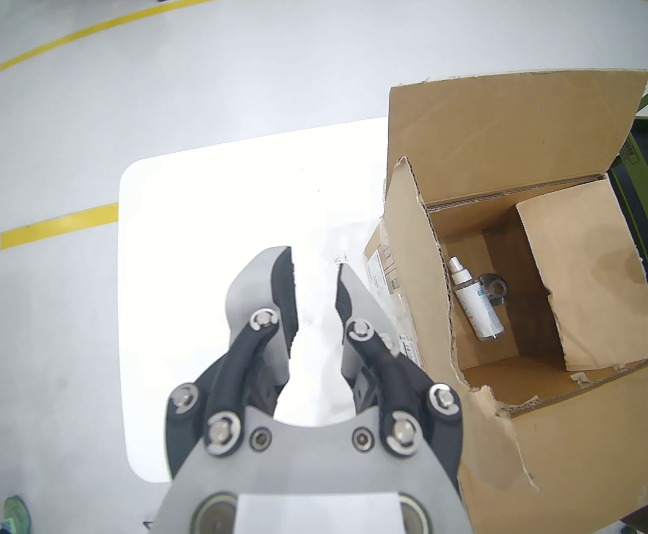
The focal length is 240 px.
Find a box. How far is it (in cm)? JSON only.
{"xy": [506, 126], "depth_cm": 22.1}
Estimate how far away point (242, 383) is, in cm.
6.7
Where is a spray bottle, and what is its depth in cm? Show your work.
Location: (476, 301)
Edges: (451, 257), (493, 338)
Size in pixels = sqrt((493 - 451)^2 + (338 - 257)^2) = 91 px
Actual size ≈ 13.9 cm
Depth = focal length * actual size / size in pixels = 240 * 13.9 / 91 = 36.7 cm
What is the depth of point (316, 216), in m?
0.449
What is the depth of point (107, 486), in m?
0.879
